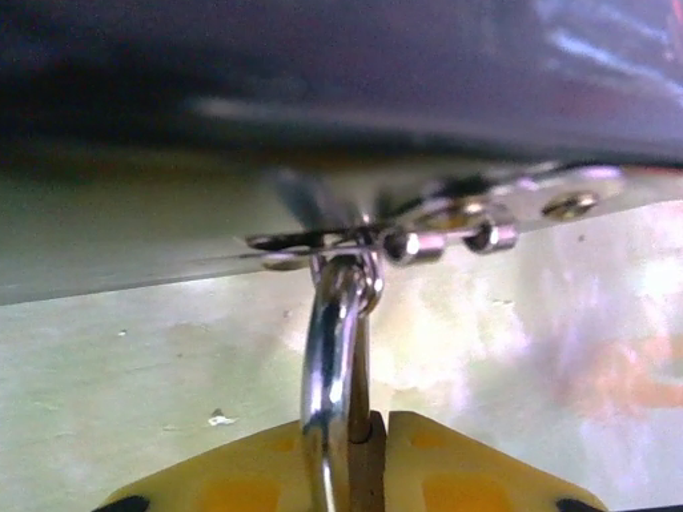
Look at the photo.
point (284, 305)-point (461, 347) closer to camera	point (284, 305)
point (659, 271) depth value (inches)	10
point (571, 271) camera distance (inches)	8
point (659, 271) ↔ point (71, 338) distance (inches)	10
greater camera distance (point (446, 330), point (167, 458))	point (446, 330)
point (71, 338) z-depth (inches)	4
